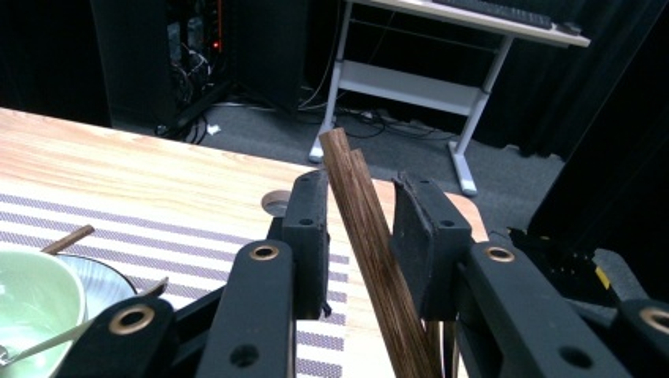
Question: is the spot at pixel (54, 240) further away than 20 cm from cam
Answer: yes

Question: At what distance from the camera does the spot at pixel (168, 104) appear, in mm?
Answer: It's about 1470 mm away.

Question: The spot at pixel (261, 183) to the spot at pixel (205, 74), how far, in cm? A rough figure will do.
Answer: ~153 cm

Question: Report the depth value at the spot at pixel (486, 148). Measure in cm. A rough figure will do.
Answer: The spot at pixel (486, 148) sits about 205 cm away.

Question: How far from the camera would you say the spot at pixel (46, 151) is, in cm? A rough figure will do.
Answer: The camera is 41 cm from the spot at pixel (46, 151).

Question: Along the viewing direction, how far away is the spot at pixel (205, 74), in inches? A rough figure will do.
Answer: I'd say 68 in.

